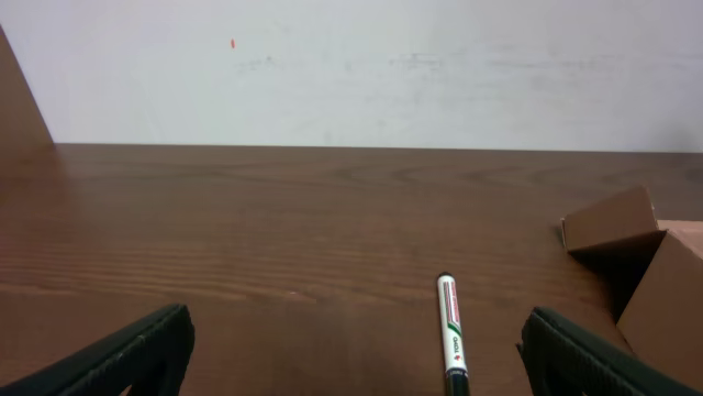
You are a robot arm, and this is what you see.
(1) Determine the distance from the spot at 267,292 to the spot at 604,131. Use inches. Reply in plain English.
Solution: I'd say 22.5 inches.
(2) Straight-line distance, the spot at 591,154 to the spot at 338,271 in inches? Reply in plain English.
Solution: 19.5 inches
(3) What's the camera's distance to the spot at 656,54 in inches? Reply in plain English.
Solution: It's about 19.8 inches away.
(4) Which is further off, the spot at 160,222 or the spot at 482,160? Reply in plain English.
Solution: The spot at 482,160 is more distant.
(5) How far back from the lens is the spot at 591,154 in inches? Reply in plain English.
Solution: Close to 23.3 inches.
